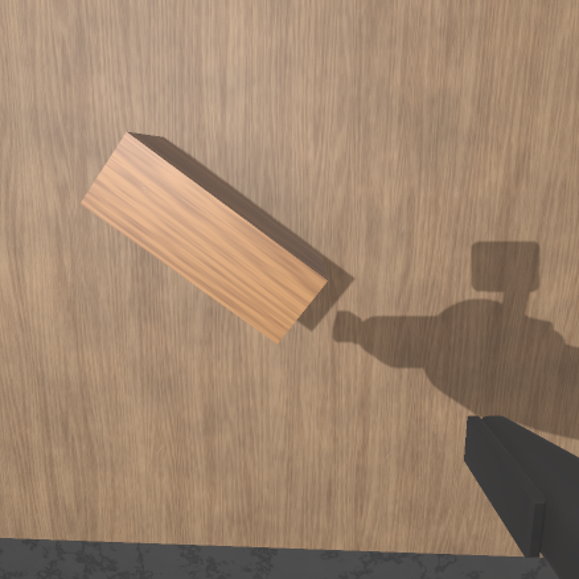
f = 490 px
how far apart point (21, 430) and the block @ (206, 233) ~31.8 centimeters
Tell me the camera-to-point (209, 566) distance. Depth: 136.4 centimeters.
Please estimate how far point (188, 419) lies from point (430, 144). That's roughly 34.3 centimeters.
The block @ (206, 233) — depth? The camera is 34.0 centimeters from the block @ (206, 233).
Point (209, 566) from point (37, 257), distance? Looks like 120.8 centimeters.
